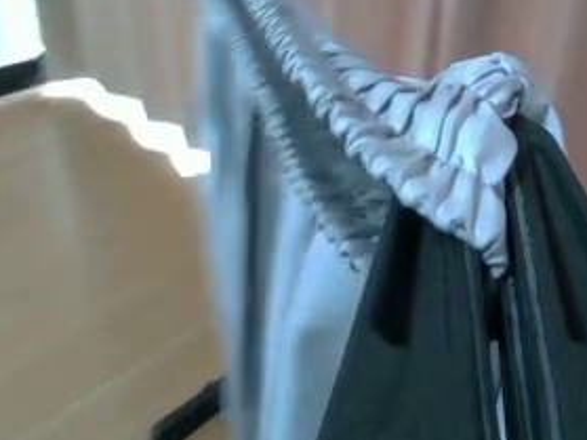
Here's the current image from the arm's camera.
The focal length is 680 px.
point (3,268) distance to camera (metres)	1.39
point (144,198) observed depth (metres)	1.52
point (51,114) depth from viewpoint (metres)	1.76
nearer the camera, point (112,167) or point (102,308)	point (102,308)
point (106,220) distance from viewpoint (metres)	1.48
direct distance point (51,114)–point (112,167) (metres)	0.27
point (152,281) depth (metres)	1.34
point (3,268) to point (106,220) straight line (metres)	0.20
